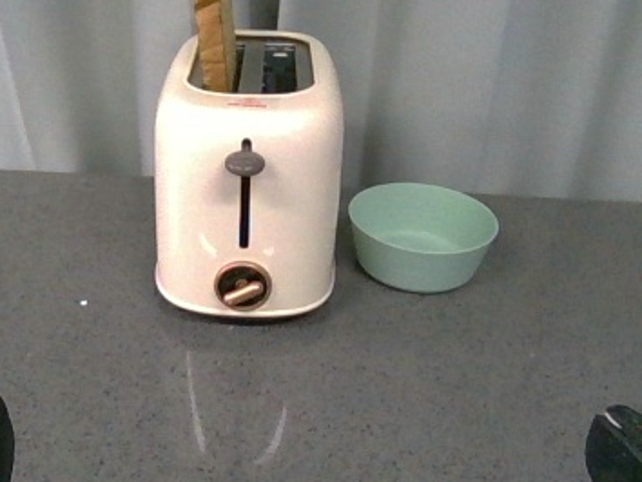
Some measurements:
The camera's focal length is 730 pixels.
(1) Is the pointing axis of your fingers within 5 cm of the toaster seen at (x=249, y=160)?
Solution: no
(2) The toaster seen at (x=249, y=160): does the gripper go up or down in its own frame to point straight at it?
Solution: down
